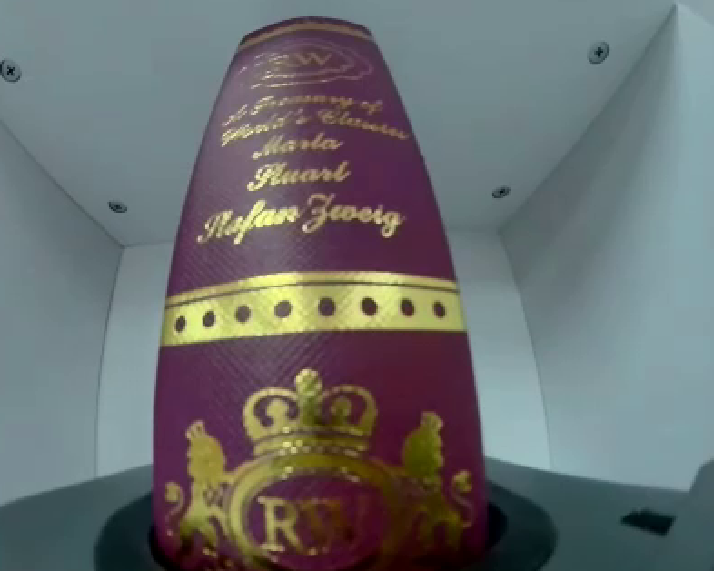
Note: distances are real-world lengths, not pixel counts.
(1) What's the spatial distance between point [120, 455] and point [113, 142]?
Solution: Around 22.0 cm.
(2) Judging from the image, how far is point [102, 226] from point [206, 75]?
Solution: Around 16.3 cm.
(3) Depth to point [504, 128], please.
Solution: Around 15.5 cm.
(4) i need the depth for point [113, 142]
Solution: Around 11.6 cm.
(5) Point [120, 455] nearer to the lens than point [206, 75]?
Solution: No.
(6) Camera-wise, point [578, 293] or point [122, 400], which is closer?
Solution: Point [122, 400].
(7) Could you estimate how far point [102, 226] is from the camera?
Solution: Around 17.1 cm.
